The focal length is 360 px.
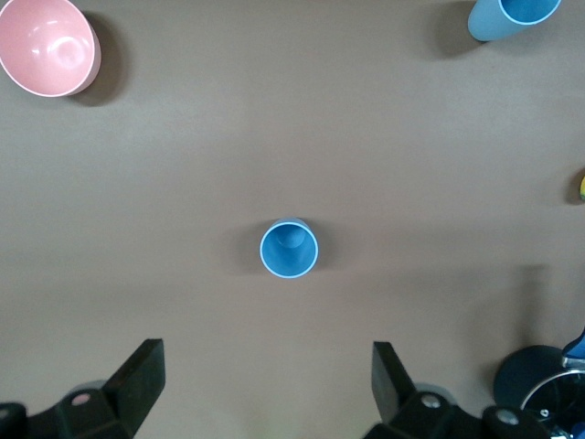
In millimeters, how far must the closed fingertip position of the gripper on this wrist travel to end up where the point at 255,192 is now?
424

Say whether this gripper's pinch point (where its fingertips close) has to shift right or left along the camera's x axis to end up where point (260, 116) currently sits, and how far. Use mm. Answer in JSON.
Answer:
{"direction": "left", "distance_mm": 42}

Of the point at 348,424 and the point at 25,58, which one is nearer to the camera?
the point at 25,58

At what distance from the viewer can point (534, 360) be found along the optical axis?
1.902 ft

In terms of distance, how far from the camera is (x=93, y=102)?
0.547 metres

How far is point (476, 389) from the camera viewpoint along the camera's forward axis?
63.2cm

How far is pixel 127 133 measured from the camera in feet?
1.821

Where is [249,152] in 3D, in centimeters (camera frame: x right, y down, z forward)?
(-7.1, -10.8, 55.9)

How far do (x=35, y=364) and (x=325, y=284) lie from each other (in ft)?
1.777

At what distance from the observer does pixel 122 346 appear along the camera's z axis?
62.2cm

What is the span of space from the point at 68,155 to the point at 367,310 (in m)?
0.555

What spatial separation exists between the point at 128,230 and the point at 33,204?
0.161m

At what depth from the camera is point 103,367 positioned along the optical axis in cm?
63.0

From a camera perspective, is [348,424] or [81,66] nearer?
[81,66]

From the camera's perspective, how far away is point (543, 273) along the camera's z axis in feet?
1.938

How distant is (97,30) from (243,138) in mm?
270

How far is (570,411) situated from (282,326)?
480 millimetres

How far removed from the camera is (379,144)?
0.555m

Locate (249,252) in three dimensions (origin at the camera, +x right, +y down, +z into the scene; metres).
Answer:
(-0.074, 0.053, 0.589)

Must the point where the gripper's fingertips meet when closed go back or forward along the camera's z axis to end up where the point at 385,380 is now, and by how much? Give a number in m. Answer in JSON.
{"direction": "back", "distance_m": 0.038}

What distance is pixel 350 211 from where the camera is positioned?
57.5 cm

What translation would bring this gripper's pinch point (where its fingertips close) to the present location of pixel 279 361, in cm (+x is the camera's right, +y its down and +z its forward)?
(-1.7, 19.0, 46.1)

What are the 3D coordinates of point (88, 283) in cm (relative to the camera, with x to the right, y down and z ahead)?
(-35.4, 10.8, 60.1)

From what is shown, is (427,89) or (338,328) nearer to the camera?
(427,89)

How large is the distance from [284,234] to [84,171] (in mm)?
339
